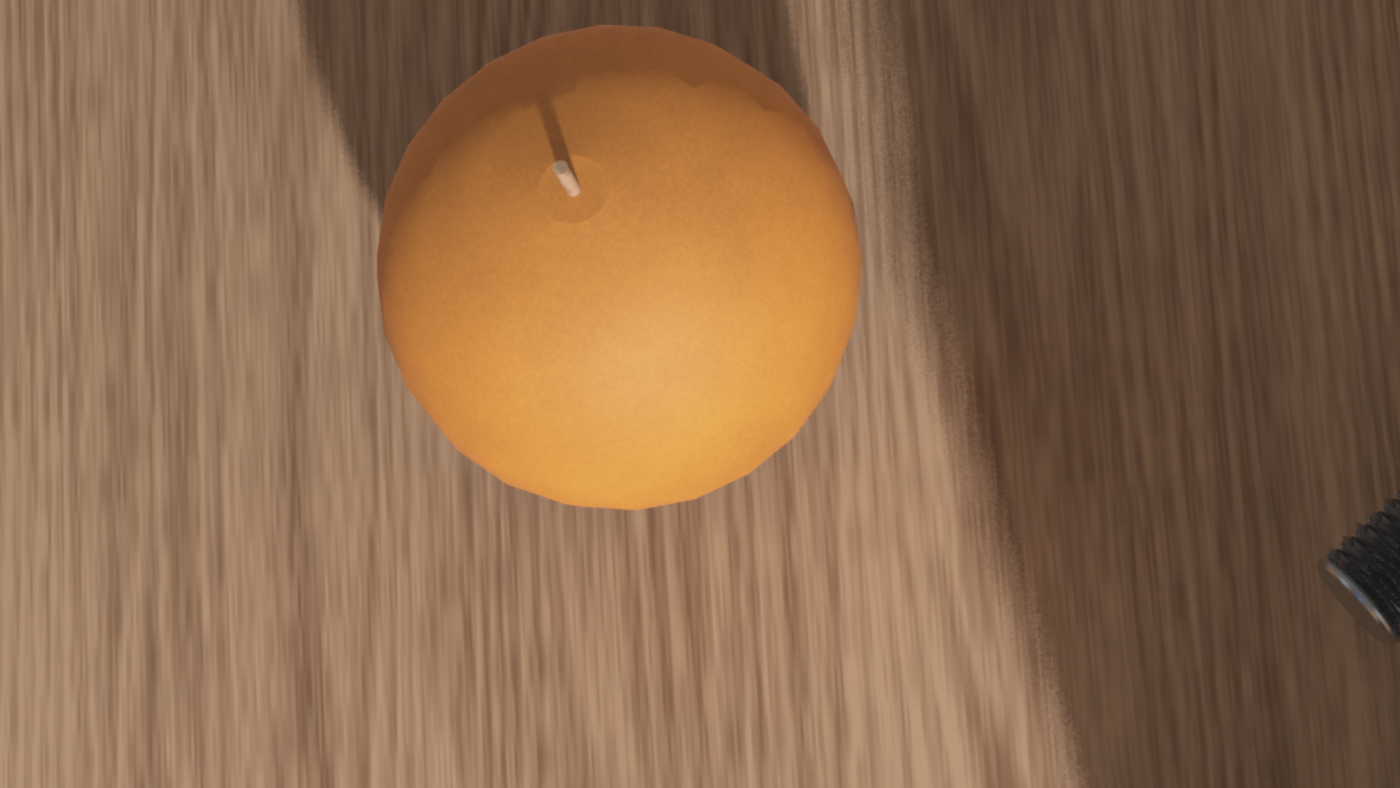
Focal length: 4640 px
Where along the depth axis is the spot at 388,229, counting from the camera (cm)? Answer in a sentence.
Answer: Along the camera's viewing axis, the spot at 388,229 is 79.1 centimetres out.
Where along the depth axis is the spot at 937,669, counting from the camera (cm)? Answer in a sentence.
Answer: Along the camera's viewing axis, the spot at 937,669 is 81.1 centimetres out.
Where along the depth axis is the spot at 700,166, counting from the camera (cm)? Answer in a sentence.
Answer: Along the camera's viewing axis, the spot at 700,166 is 76.9 centimetres out.
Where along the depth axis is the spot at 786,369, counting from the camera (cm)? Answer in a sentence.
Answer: Along the camera's viewing axis, the spot at 786,369 is 77.9 centimetres out.
